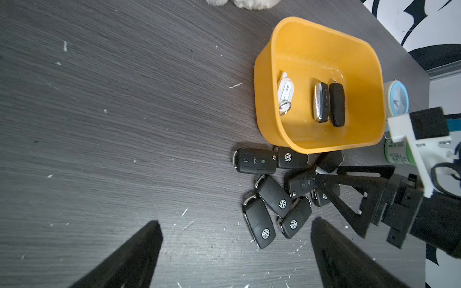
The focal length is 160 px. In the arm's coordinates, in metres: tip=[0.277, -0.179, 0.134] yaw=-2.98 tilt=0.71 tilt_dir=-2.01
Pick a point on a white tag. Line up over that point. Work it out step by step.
White tag: at (286, 90)
Going straight down, the gripper lands at: (192, 191)
Gap right in the picture ≈ 0.133 m
Gap up in the picture ≈ 0.134 m
Picture right, in the arm's axes = (cos(yaw), sin(yaw)) = (cos(-2.98), sin(-2.98)) = (-0.987, -0.161)
Picture up, in the arm's axes = (-sin(yaw), cos(yaw)) = (0.161, -0.987)
Move = gap right * picture right + gap up * picture up = 0.133 * (-0.987, -0.161) + 0.134 * (0.161, -0.987) = (-0.110, -0.154) m
Target = tip + move = (0.277, -0.179) + (-0.110, -0.154) = (0.167, -0.333) m
Length of the move = sqrt((-0.110)^2 + (-0.154)^2) = 0.189 m
Lined up to begin with (within 0.02 m)? 0.189 >= 0.02, so no
